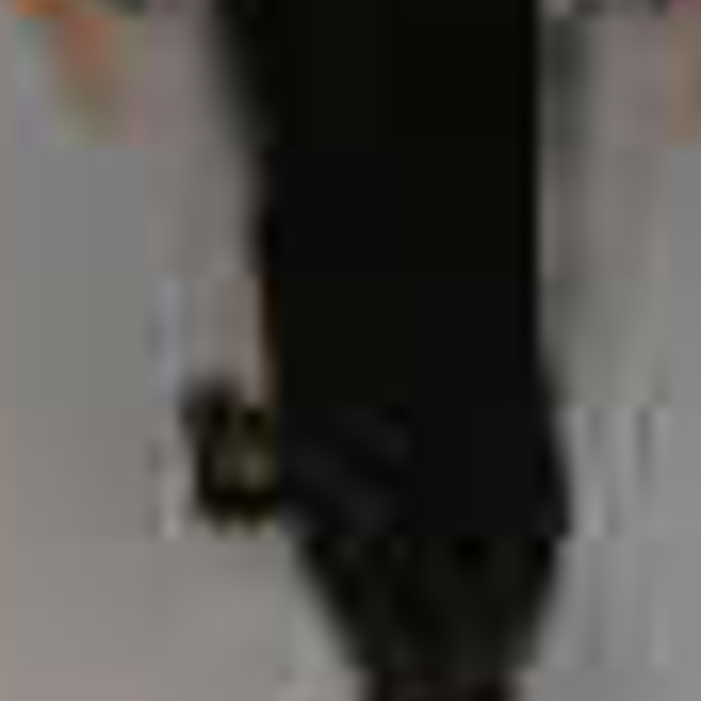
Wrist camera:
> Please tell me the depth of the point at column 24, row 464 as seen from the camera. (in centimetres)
27cm
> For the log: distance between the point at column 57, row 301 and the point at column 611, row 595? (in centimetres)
11cm
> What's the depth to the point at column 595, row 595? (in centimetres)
30cm
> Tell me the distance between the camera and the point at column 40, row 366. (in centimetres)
26cm
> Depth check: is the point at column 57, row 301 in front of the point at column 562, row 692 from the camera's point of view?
Yep
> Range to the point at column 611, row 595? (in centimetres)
30cm
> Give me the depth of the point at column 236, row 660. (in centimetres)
29cm
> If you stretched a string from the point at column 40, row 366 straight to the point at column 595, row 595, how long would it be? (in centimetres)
10cm
